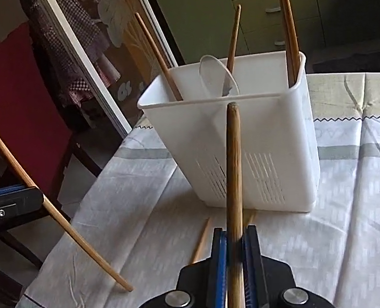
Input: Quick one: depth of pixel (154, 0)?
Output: around 1629 mm
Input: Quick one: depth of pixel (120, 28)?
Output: around 1251 mm
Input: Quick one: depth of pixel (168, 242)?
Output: around 354 mm
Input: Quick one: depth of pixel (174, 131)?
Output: around 277 mm
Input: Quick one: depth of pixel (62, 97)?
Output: around 1430 mm
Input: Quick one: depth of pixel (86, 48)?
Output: around 1082 mm
